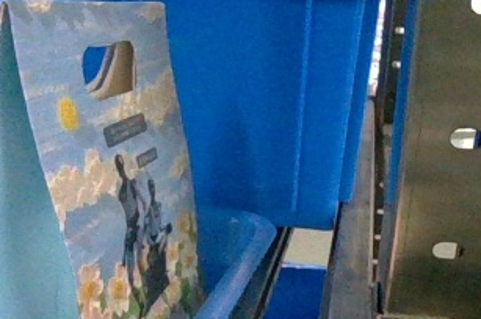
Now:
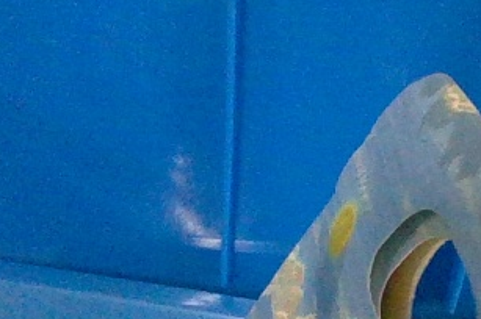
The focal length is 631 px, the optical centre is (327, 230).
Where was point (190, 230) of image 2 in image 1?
hidden
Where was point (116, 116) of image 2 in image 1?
hidden
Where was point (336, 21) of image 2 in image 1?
[200, 17]
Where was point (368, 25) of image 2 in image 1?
[219, 19]
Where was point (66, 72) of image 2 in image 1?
hidden
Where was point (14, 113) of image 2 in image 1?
hidden
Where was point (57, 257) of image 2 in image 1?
hidden
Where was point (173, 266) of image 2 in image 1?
hidden
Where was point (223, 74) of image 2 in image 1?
hidden
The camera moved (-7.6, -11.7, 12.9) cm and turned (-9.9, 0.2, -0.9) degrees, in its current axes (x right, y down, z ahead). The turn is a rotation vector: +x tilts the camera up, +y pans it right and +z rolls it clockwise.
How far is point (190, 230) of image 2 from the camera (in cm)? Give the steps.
Match in image 1: hidden, so can't triangulate
Depth by eye ~ 25.8 cm
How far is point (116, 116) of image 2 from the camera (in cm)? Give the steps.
Match in image 1: hidden, so can't triangulate
Depth by eye ~ 23.4 cm
